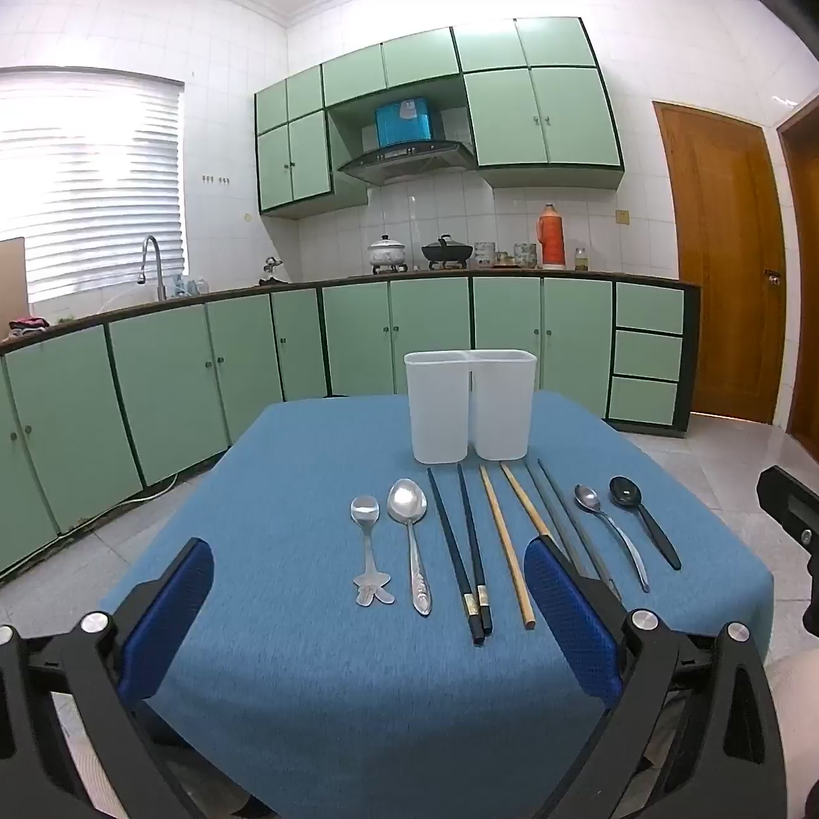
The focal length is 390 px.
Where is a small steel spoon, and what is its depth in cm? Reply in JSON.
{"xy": [587, 499], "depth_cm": 33.0}
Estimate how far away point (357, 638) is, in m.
0.222
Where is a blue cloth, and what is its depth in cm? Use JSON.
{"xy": [338, 709], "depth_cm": 17.3}
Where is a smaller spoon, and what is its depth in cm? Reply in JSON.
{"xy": [625, 493], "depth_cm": 32.1}
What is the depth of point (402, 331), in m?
2.089
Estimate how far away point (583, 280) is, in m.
1.514
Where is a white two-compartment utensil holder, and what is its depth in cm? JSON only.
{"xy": [447, 413], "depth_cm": 42.7}
